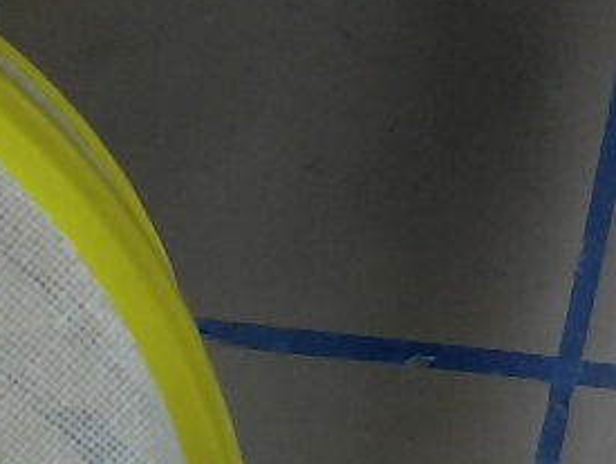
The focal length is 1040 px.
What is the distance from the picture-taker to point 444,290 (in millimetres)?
400

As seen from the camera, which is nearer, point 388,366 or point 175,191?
point 175,191

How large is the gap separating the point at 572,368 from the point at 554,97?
10.4 centimetres

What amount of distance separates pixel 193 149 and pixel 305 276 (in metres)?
0.063

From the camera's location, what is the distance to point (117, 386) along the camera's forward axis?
0.151 metres

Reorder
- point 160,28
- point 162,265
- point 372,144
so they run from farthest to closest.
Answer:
point 372,144 > point 160,28 > point 162,265

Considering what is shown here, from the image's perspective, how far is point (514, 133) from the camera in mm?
395

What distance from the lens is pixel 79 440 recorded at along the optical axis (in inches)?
6.08

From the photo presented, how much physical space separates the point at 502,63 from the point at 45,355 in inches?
10.77

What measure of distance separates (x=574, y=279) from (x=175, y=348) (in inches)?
11.98

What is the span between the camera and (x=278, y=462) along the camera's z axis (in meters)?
0.398

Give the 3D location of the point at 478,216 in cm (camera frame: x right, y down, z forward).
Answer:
(6.2, -0.6, 39.8)

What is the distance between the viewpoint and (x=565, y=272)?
0.410 m

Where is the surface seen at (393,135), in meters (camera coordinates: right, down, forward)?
(0.030, -0.035, 0.385)

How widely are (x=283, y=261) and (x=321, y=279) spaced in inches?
0.63

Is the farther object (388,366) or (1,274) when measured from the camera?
(388,366)

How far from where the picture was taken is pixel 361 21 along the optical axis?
1.228 feet

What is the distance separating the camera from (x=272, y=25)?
1.206 feet

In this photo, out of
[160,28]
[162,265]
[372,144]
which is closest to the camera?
[162,265]

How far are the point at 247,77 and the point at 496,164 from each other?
0.098 metres

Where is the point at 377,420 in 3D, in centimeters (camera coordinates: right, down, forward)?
(2.6, 7.2, 40.4)

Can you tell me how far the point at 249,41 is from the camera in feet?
1.203

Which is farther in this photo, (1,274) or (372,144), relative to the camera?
(372,144)
